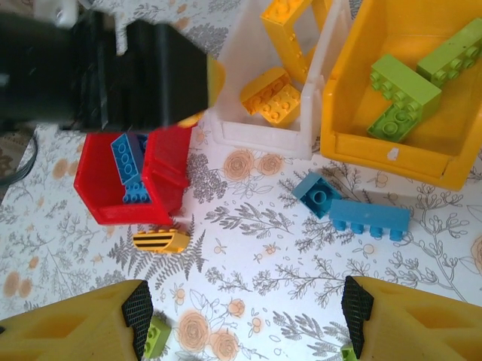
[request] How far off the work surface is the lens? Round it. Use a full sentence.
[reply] The camera is 30 centimeters above the work surface.
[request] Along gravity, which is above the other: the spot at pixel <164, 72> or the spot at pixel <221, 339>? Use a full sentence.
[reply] The one that's higher is the spot at pixel <164, 72>.
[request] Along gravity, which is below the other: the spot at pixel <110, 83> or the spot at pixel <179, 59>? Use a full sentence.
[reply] Of the spot at pixel <110, 83> and the spot at pixel <179, 59>, the spot at pixel <179, 59> is lower.
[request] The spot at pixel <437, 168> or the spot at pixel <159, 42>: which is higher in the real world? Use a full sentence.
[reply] The one that's higher is the spot at pixel <159, 42>.
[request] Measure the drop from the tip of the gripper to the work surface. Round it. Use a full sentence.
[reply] The tool tip's height over the work surface is 21 centimeters.
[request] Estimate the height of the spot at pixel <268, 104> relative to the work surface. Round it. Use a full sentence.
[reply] The spot at pixel <268, 104> is 2 centimeters above the work surface.
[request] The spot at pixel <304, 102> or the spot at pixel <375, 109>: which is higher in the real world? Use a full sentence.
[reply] Of the spot at pixel <304, 102> and the spot at pixel <375, 109>, the spot at pixel <304, 102> is higher.
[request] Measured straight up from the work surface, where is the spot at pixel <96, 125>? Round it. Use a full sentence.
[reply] Measured up from the work surface, the spot at pixel <96, 125> is at 21 centimeters.
